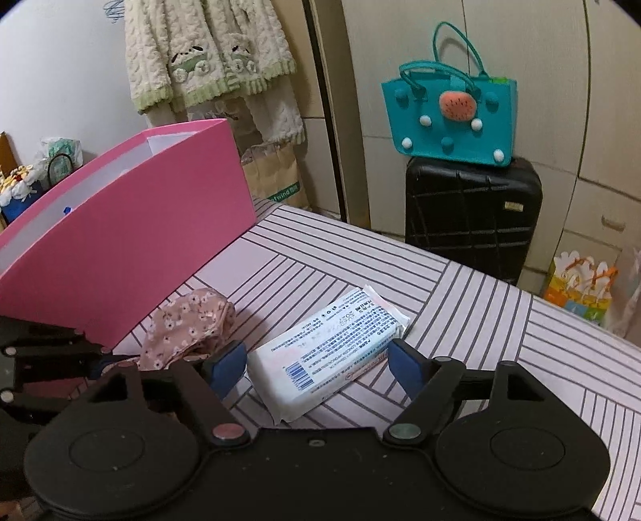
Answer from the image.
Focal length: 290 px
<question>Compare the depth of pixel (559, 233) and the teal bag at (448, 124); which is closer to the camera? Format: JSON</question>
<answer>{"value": "teal bag at (448, 124)"}</answer>
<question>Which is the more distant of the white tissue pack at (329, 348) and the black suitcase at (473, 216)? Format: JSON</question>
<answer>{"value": "black suitcase"}</answer>
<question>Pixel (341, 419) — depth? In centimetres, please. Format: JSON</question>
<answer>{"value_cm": 14.4}</answer>
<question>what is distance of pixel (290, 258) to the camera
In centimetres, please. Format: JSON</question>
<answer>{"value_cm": 24.7}</answer>
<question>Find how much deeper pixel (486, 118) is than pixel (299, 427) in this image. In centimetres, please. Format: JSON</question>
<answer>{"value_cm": 35.9}</answer>
